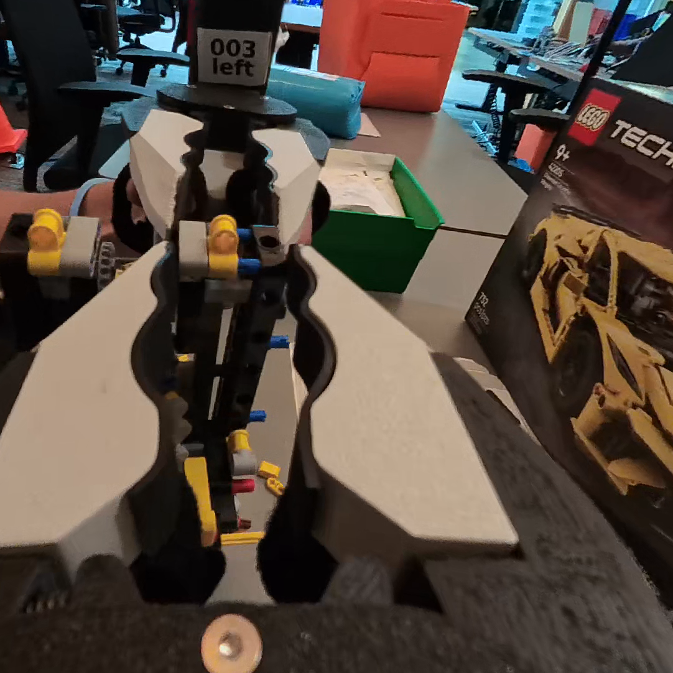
The z-distance from the camera to the glossy set box at <652, 351> is 38.0 cm.
From the viewpoint, the surface at <535, 163> is farther than the surface at <634, 257> by approximately 283.9 cm.
In terms of distance to the camera, between the green bin at <374, 241> and the orange bag at <387, 41> the larger belongs to the orange bag.
In camera coordinates, the surface at <121, 233> has a depth of 26.4 cm.
The surface at <197, 496> sits deeper in the scene than the surface at <377, 408>, by 6.6 cm.
